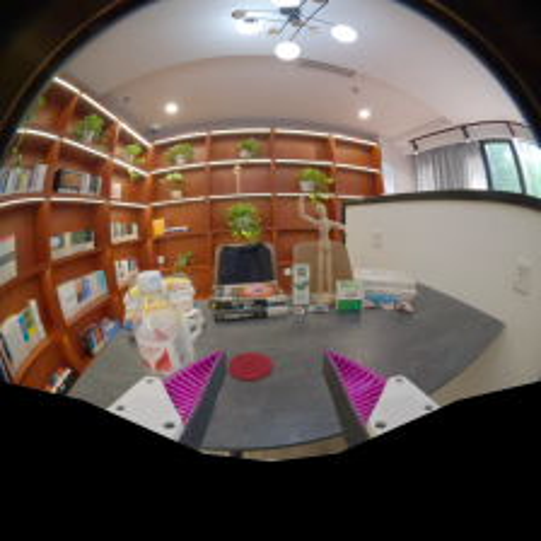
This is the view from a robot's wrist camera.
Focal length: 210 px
the grey table located at (363, 351) camera range (metres):
0.4
the jug located at (160, 317) camera range (metres):
0.2
the spot at (368, 252) camera range (metres):
1.3
the spot at (114, 208) camera range (metres):
1.8
the spot at (189, 136) camera range (metres):
2.1
